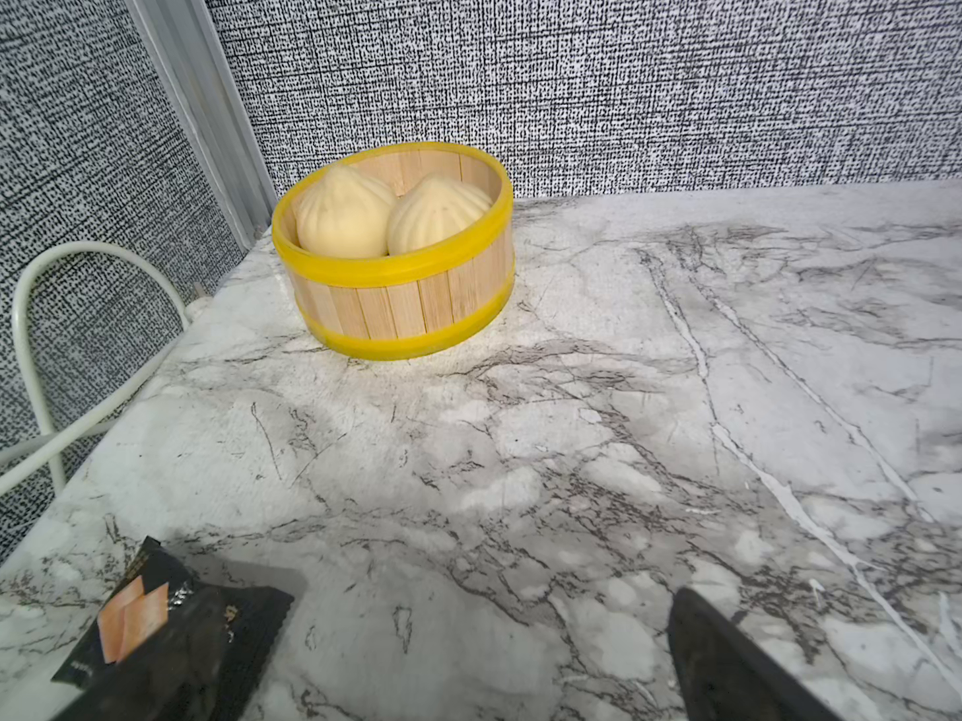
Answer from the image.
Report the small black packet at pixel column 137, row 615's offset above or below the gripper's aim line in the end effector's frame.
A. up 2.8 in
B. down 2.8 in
B

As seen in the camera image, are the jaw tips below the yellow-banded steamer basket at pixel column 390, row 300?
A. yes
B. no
A

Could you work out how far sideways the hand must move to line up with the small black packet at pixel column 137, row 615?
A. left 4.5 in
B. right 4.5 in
A

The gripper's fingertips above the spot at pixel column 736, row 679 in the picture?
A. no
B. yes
B

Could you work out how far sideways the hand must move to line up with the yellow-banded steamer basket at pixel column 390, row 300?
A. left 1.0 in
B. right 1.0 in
A

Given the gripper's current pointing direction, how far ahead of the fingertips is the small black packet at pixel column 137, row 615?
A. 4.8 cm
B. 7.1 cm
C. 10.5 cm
A

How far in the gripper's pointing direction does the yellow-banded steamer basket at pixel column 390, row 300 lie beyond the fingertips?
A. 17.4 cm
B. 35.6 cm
A

